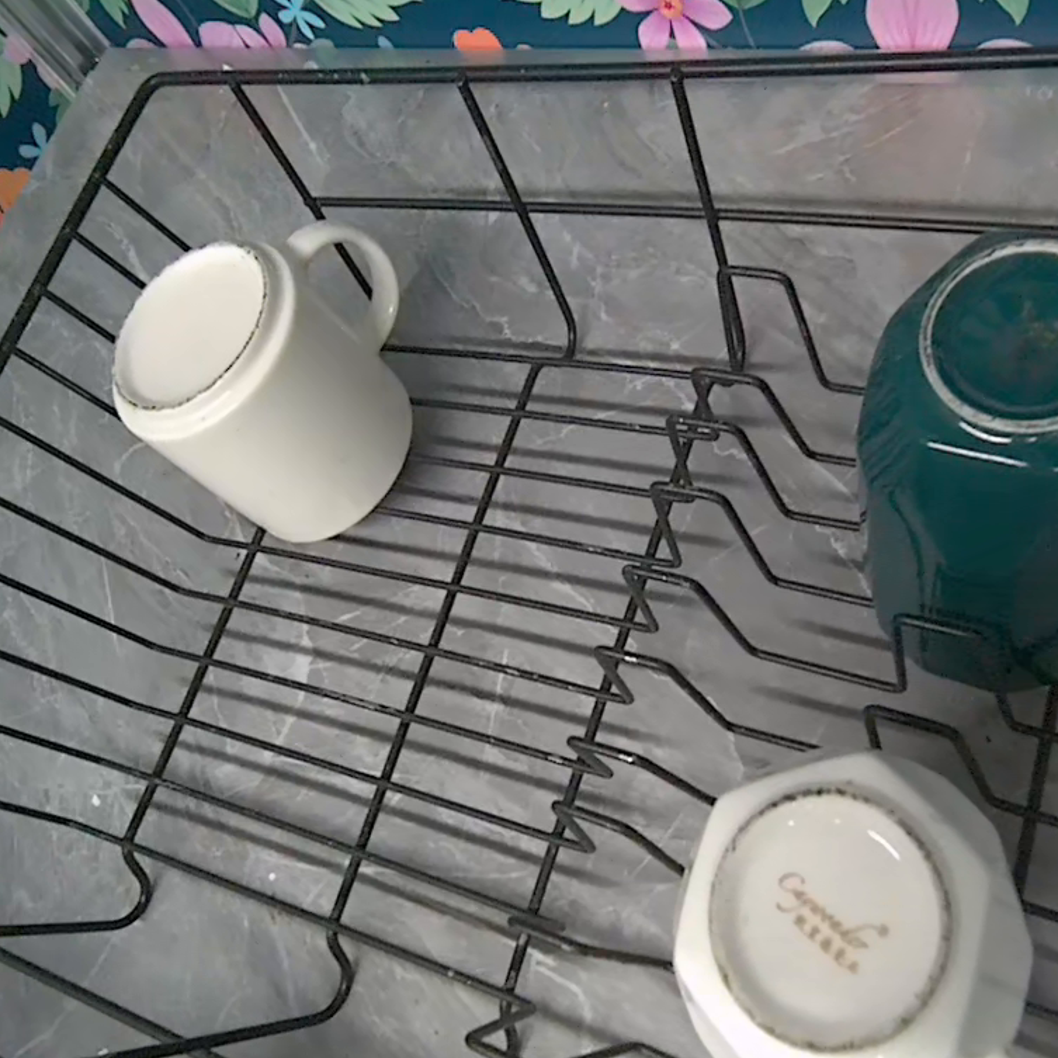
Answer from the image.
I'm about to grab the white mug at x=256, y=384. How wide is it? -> roughly 10.5 centimetres
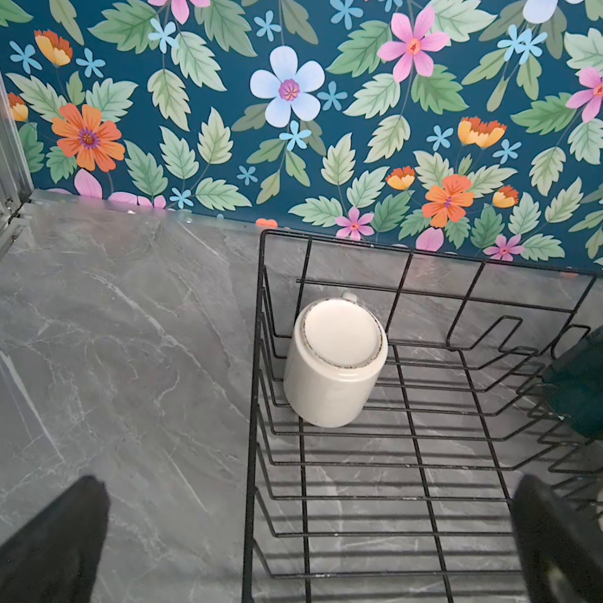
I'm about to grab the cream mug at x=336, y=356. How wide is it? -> roughly 7.8 centimetres
